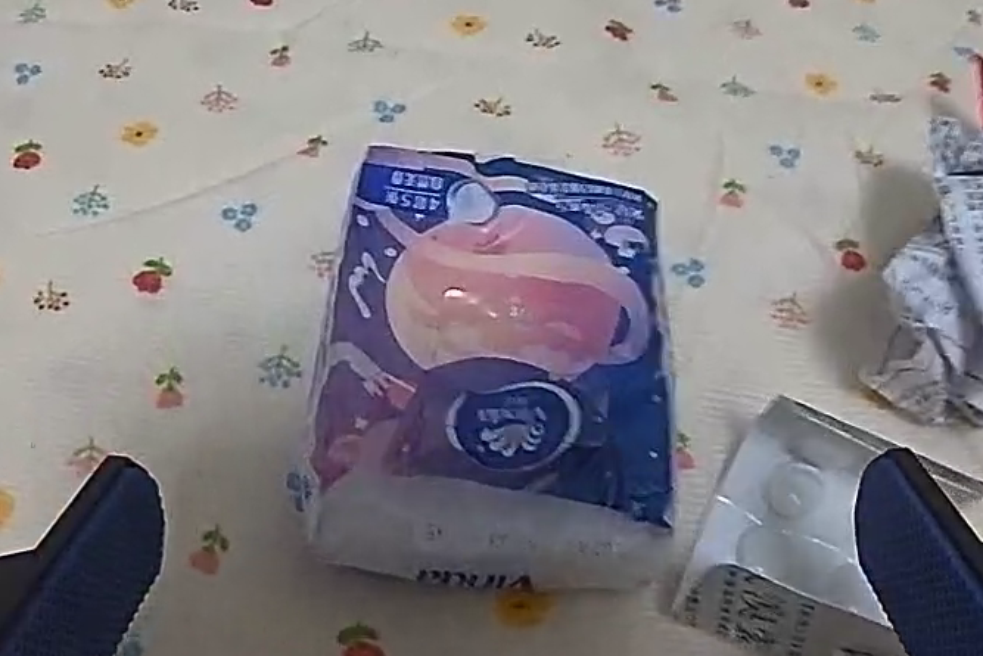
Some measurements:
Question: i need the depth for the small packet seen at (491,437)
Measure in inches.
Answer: 5.1

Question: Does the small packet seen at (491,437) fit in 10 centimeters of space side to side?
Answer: yep

